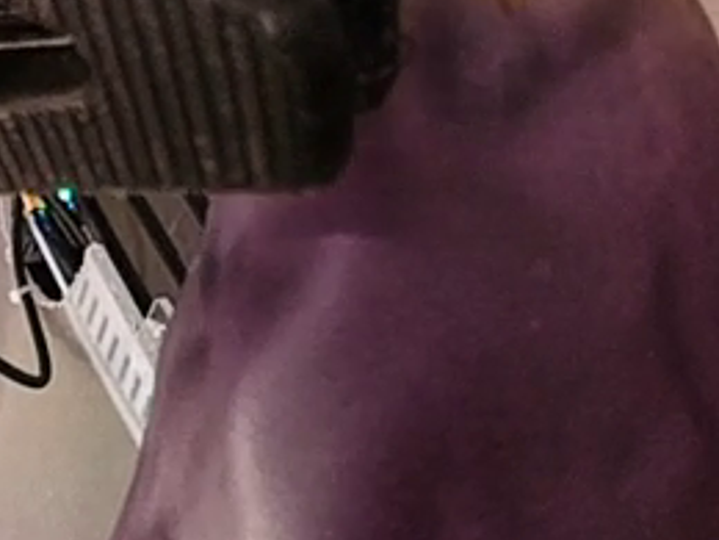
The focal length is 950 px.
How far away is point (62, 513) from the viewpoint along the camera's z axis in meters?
0.469

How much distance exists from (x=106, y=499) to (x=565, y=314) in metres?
0.403

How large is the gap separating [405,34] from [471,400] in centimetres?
2.5

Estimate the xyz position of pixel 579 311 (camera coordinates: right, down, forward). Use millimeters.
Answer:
(14, 3, 60)

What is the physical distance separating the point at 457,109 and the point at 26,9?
28 millimetres

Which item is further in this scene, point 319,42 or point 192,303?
point 192,303

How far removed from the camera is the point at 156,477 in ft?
0.227

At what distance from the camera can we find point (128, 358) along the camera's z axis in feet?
1.286

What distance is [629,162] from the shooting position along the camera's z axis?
62mm

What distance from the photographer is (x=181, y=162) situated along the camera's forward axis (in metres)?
0.056

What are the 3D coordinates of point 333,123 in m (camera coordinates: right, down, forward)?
(-0.001, -0.008, 0.051)

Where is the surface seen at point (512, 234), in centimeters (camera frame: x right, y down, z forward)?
(1.0, -0.2, 6.0)

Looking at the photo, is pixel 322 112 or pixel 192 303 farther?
pixel 192 303

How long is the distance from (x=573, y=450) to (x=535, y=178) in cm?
1.8

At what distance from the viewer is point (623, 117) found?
0.204 ft

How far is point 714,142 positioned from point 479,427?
28 mm

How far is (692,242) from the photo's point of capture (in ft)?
0.207

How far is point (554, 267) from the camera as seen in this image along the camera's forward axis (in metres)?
0.060

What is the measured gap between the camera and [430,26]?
6.3 centimetres

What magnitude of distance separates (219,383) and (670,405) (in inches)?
1.20
